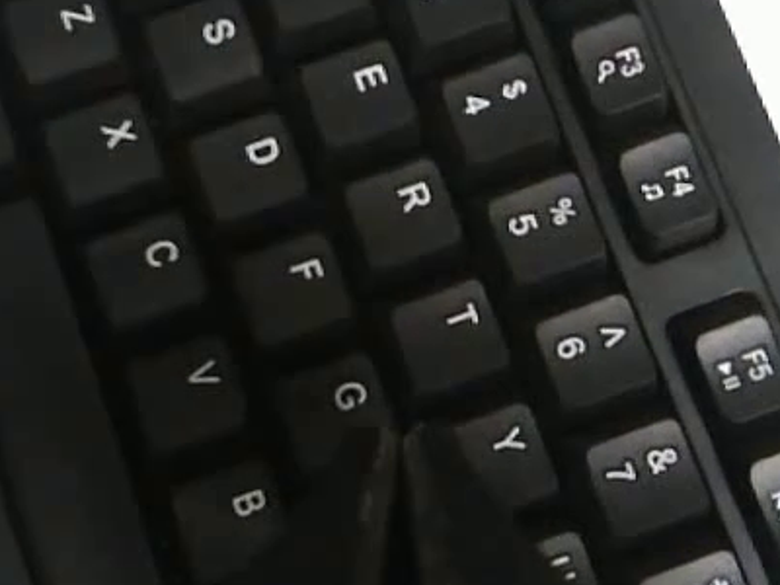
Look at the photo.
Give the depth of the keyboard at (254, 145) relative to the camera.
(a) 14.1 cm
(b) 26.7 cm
a
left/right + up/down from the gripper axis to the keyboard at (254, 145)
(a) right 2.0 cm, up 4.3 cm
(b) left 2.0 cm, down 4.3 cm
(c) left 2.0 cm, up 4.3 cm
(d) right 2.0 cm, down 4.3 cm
c
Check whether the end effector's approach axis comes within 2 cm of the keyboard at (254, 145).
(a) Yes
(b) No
b
